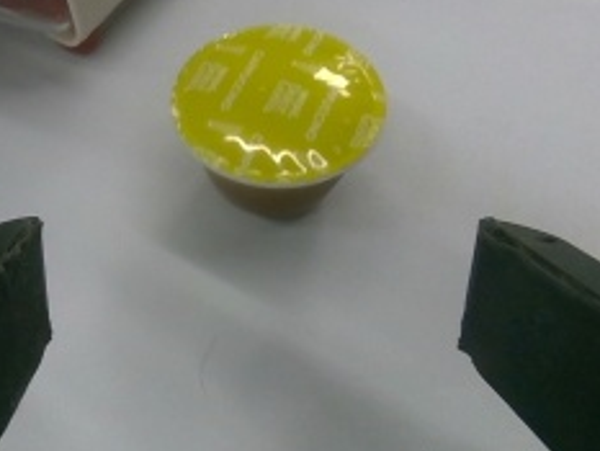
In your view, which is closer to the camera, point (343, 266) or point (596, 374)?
point (596, 374)

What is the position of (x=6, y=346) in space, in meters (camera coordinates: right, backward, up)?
(-0.040, -0.071, -0.017)

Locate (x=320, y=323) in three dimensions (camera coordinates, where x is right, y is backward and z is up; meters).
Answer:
(0.005, -0.151, -0.026)

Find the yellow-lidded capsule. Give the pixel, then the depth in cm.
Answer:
(279,119), 13.4 cm

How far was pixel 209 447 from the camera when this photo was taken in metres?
0.133

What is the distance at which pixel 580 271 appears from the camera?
0.262 ft

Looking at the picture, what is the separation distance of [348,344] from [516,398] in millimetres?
66

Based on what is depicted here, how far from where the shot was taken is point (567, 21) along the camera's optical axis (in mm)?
217

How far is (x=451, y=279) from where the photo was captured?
16.2 cm

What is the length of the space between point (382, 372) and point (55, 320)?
0.283ft

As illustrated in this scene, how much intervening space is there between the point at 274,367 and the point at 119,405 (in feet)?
0.131

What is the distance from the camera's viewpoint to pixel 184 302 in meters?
0.149

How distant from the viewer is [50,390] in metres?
0.134

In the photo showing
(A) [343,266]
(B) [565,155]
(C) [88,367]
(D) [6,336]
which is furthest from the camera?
(B) [565,155]

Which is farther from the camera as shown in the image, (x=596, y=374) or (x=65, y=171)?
(x=65, y=171)

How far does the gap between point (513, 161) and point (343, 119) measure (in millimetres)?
72

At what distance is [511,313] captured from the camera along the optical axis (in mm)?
86

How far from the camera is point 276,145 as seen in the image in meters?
0.130
